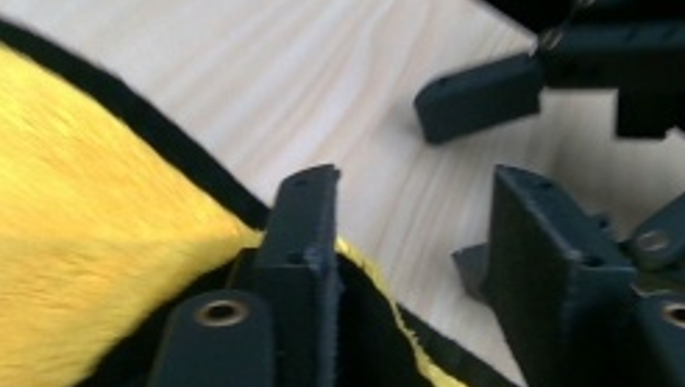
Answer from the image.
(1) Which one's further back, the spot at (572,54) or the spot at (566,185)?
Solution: spot at (566,185)
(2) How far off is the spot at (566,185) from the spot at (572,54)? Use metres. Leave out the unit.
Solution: 0.058
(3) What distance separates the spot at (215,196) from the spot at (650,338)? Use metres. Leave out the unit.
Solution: 0.115
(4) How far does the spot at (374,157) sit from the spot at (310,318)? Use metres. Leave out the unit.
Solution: 0.126
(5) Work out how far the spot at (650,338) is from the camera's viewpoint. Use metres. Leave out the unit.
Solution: 0.064
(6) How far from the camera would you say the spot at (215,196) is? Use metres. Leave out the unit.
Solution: 0.157
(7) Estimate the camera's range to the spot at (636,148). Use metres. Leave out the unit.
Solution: 0.257
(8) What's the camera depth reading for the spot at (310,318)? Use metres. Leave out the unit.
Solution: 0.075
